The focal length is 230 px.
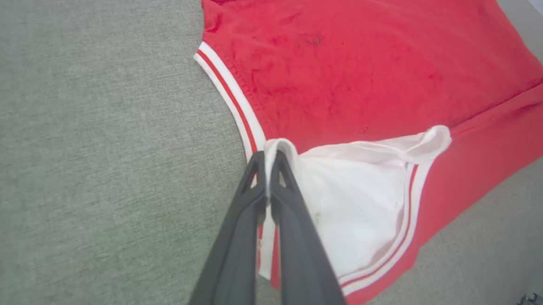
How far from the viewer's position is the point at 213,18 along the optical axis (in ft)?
0.589

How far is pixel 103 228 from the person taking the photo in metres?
0.127

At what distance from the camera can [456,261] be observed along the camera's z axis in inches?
6.90

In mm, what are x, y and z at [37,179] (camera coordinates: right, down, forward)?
(-134, 16, 129)

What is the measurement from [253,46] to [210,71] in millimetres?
40

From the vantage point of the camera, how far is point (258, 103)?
0.166 m

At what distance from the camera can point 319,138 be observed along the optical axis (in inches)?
6.62

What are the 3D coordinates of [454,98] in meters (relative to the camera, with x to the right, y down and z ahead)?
(0.179, -0.053, 0.211)

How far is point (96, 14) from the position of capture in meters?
0.171

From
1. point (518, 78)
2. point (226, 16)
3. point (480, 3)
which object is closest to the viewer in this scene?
point (226, 16)

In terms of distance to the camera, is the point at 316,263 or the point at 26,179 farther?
the point at 26,179

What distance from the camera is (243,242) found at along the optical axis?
0.064 meters

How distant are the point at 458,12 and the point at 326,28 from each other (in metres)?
0.208

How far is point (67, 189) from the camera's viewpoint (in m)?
0.130

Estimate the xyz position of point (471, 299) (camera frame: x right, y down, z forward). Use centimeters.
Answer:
(16.0, 11.9, 17.4)

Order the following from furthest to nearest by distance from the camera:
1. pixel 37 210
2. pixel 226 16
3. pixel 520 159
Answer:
pixel 520 159 → pixel 226 16 → pixel 37 210

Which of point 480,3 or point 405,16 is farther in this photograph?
point 480,3

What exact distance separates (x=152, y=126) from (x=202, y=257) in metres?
0.088

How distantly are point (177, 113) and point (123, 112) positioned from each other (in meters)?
0.034

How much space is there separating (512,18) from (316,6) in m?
0.333

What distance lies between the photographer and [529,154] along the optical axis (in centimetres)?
21.6

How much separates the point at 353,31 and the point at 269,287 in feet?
0.743

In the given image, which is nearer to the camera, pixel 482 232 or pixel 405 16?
pixel 482 232
